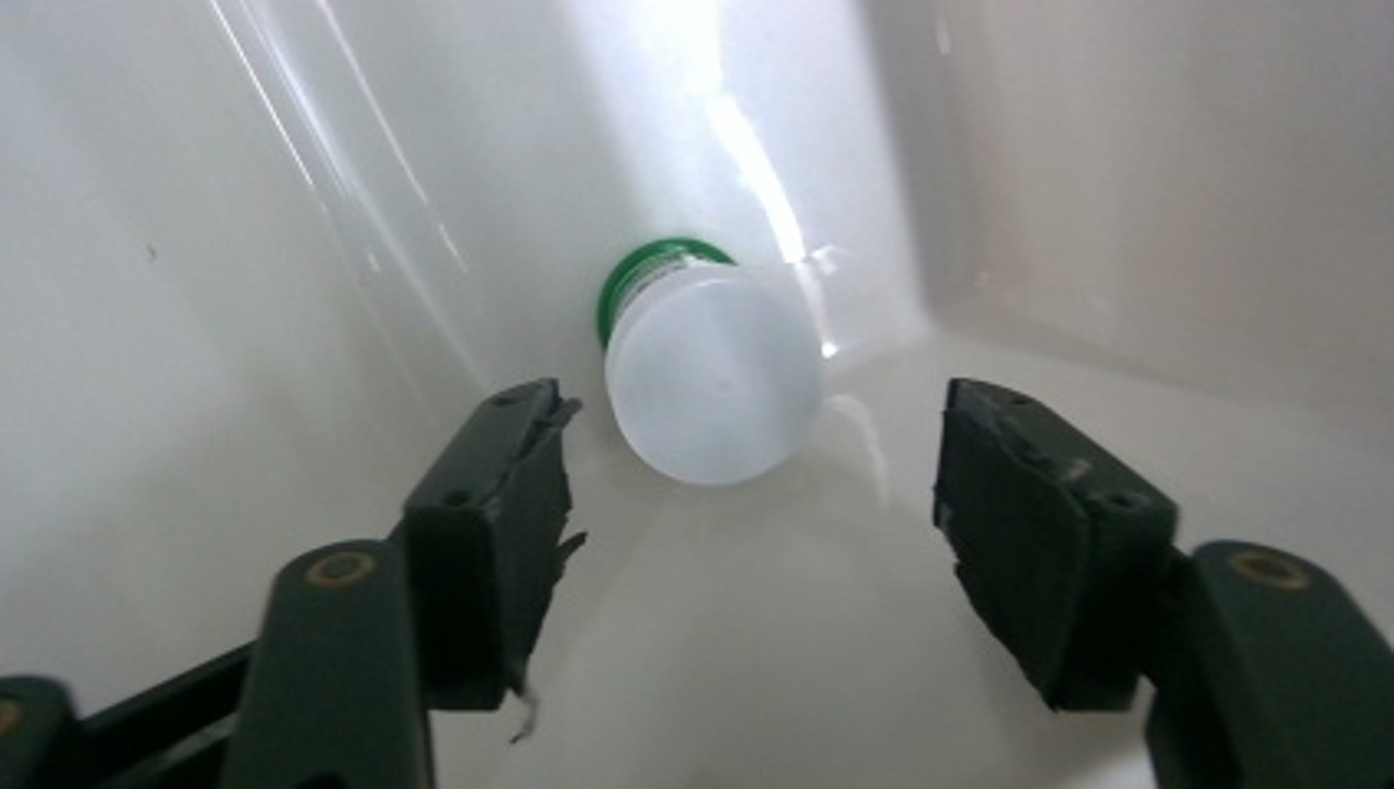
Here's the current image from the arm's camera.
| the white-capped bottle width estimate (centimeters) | 3.8 |
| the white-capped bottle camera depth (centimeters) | 12.8 |
